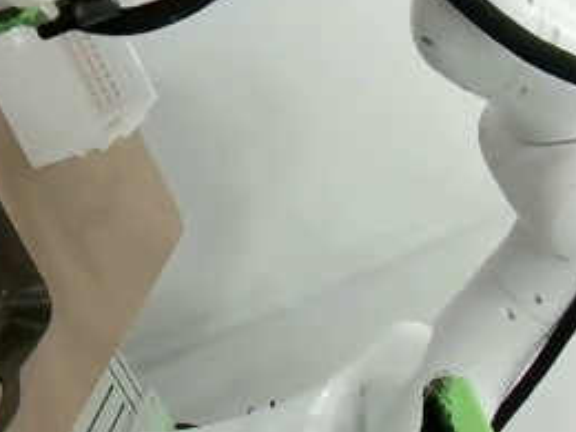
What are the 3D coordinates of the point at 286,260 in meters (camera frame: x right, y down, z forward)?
(-0.001, 0.097, 1.750)

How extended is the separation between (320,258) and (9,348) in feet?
4.047

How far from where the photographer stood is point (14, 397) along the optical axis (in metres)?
0.492

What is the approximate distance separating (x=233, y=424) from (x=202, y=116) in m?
0.759

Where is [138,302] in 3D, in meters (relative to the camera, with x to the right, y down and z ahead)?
(-0.149, 0.088, 0.795)

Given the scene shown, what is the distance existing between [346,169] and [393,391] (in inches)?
31.37

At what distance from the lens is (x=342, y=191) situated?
5.476ft

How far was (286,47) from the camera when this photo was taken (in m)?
1.533

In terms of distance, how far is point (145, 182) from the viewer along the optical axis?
0.931 meters

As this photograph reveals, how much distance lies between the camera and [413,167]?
1.640 m

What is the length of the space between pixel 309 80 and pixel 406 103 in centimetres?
20.0

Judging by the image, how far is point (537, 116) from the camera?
588 mm

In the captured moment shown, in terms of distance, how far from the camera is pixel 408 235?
1715 mm

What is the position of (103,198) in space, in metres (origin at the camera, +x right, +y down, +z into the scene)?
(-0.189, -0.017, 0.808)

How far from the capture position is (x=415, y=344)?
958mm

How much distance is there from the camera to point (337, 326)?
181.7cm

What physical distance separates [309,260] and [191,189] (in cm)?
29.8
